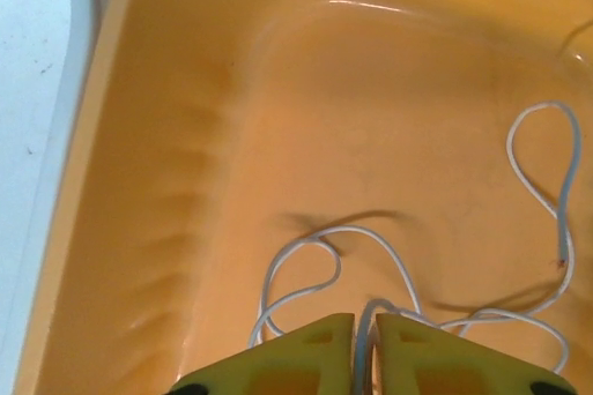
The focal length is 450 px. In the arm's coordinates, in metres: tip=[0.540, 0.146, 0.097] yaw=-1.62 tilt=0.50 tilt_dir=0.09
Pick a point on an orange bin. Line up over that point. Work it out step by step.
Orange bin: pixel (323, 54)
Spot straight below the gripper: (380, 269)
Error right in the picture: about -0.020 m
Error up in the picture: about 0.079 m
Picture right, in the arm's axes = (cos(yaw), sin(yaw)) = (cos(-1.62), sin(-1.62)) = (-0.049, -0.999)
Picture up, in the arm's axes = (-sin(yaw), cos(yaw)) = (0.999, -0.049)
Move = error right * picture right + error up * picture up = -0.020 * (-0.049, -0.999) + 0.079 * (0.999, -0.049) = (0.080, 0.016) m
Target = tip + move = (0.540, 0.146) + (0.080, 0.016) = (0.620, 0.162) m
Length of the move = sqrt(0.080^2 + 0.016^2) = 0.082 m
Lined up before moving (within 0.02 m)? 0.082 >= 0.02, so no
